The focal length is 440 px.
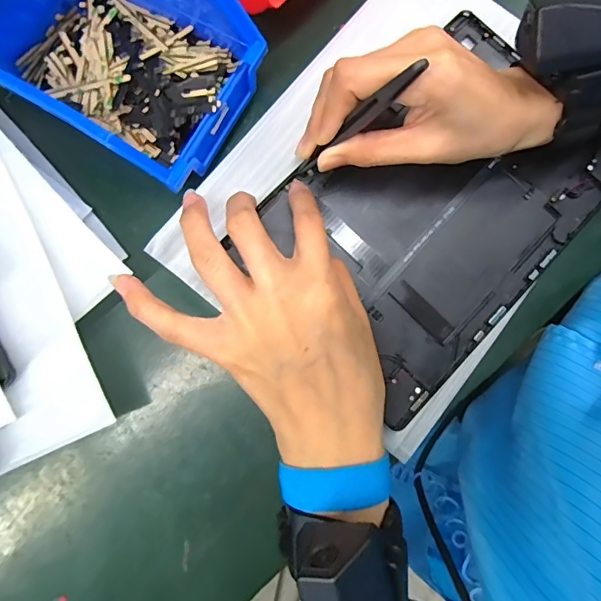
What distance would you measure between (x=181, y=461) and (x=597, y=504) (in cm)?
21.3

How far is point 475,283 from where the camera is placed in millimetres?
273

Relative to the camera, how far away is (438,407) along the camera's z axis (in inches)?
10.71

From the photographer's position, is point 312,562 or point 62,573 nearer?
point 312,562

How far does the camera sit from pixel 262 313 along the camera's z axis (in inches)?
8.39

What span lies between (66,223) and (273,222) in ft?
0.384

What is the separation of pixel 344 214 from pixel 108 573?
248 mm

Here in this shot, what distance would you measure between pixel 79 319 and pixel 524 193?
0.279m

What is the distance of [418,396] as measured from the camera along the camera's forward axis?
0.267 meters

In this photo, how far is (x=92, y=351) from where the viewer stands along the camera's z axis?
253 millimetres

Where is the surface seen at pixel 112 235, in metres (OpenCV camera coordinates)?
(-0.118, -0.042, 0.279)

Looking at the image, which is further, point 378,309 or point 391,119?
point 378,309

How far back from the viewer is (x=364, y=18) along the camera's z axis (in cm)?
27.7

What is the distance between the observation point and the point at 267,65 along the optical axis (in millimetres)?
284

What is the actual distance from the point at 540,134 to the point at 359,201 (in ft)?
0.362

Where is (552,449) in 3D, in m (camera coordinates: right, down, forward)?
(0.127, 0.074, 0.226)

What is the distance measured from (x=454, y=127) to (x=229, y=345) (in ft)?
0.514

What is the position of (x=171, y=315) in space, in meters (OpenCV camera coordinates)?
(-0.061, 0.006, 0.217)

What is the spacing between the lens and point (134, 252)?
27.9cm

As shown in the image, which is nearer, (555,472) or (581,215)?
(555,472)

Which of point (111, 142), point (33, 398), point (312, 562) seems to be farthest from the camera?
point (33, 398)

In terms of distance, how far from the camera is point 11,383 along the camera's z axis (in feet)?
0.817

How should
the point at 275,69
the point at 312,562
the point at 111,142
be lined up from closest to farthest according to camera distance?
the point at 312,562
the point at 111,142
the point at 275,69
